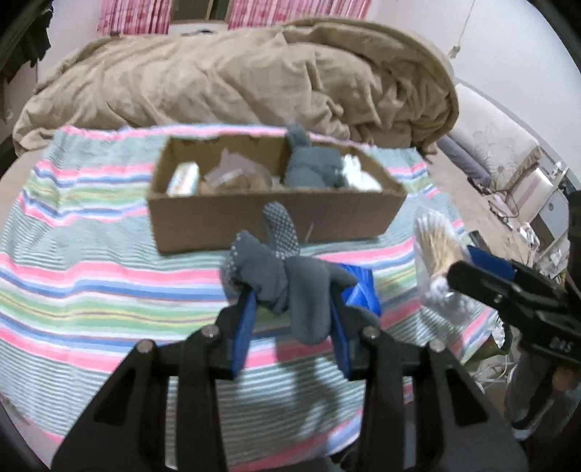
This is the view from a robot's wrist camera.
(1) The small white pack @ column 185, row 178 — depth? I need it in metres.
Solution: Its depth is about 0.184 m.
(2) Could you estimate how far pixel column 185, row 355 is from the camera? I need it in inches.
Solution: Estimated at 2.4 in.
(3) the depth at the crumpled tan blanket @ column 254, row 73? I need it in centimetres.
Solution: Its depth is about 32.6 cm.
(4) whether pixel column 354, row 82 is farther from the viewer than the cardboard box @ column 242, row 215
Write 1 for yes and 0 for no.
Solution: 1
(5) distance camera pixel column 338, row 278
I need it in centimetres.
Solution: I'd estimate 12.1 cm.
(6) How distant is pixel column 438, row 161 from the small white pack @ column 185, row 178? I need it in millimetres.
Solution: Straight line: 1007 mm.
